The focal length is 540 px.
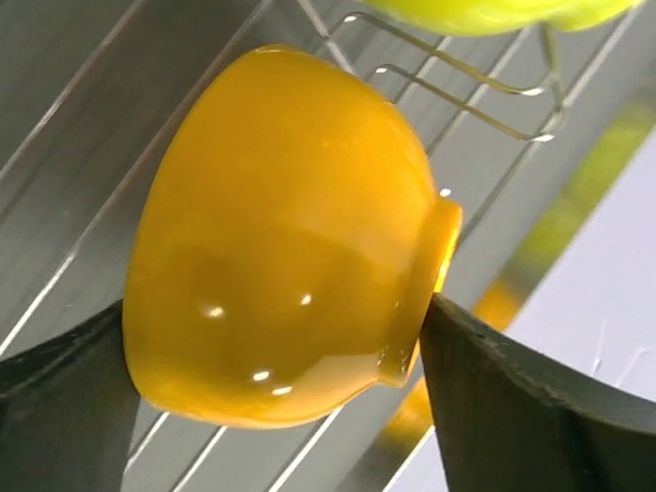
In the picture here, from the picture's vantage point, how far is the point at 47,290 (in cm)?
18.3

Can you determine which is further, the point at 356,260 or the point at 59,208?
the point at 59,208

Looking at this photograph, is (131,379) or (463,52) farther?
(463,52)

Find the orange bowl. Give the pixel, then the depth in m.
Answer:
(271, 238), 0.109 m

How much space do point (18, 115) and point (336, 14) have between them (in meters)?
0.123

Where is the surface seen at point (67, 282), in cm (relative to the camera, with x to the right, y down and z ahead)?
(-9.4, 1.3, 18.8)

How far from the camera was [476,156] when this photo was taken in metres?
0.367

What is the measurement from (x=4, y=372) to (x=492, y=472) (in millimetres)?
86

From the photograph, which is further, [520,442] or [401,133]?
[401,133]

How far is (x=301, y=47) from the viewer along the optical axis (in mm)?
203

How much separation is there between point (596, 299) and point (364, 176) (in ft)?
1.689

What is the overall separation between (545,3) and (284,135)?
6.4 cm

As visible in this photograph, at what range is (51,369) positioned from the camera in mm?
88

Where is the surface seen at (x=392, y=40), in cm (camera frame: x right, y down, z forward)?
(2.9, -9.4, 24.3)

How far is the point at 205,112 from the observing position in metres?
0.116

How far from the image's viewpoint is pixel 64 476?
0.298 ft

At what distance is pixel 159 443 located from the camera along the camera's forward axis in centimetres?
27.5

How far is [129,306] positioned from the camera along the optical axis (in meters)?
0.111
